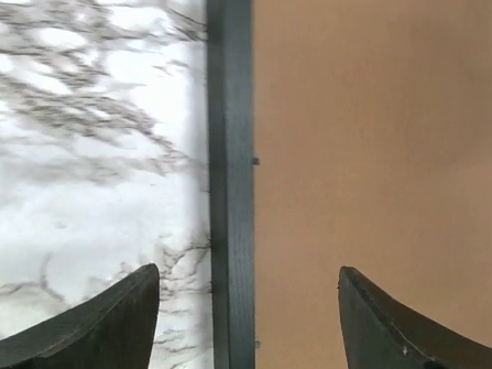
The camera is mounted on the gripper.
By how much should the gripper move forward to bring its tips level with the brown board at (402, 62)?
About 7.8 in
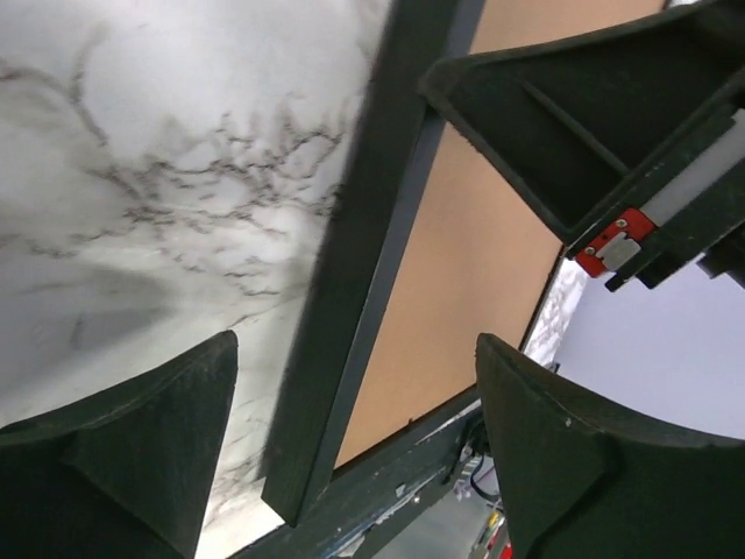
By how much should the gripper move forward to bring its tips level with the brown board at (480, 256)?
About 5.0 in
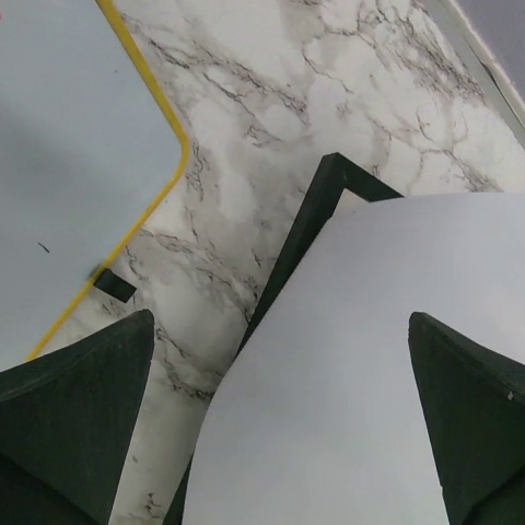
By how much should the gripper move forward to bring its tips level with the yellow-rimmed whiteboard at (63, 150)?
About 3.5 in
